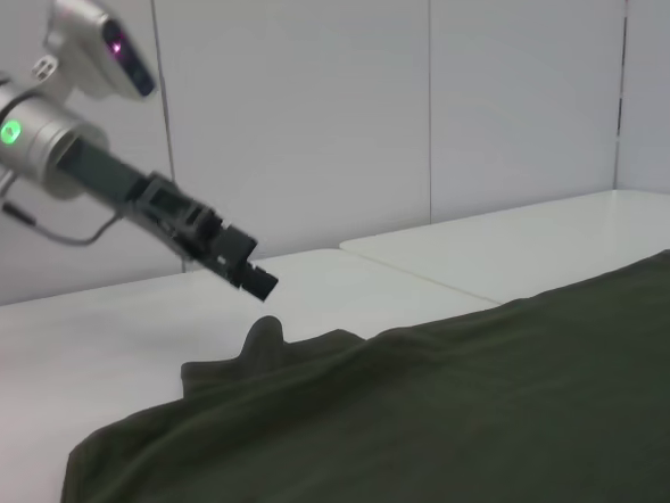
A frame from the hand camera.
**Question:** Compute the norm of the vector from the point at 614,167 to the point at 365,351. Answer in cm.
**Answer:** 87.7 cm

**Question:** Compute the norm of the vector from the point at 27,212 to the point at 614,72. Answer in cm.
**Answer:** 95.0 cm

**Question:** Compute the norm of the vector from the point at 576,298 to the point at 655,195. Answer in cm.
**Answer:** 61.3 cm

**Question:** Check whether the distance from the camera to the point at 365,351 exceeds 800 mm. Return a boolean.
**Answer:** false

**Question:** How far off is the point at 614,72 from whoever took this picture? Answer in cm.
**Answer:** 117.9 cm

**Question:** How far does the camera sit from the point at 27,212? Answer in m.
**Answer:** 0.751 m

